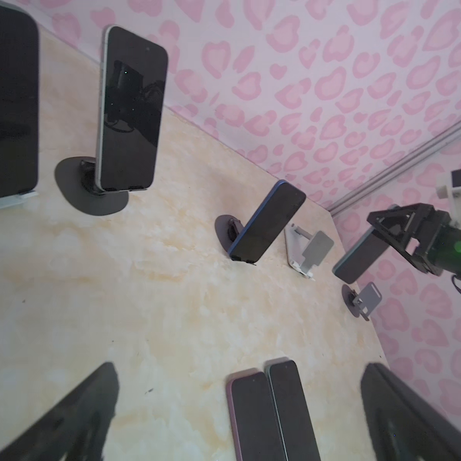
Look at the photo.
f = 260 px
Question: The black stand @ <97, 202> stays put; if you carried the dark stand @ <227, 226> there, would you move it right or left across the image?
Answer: left

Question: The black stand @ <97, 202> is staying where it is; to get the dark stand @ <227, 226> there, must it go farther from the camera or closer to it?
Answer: closer

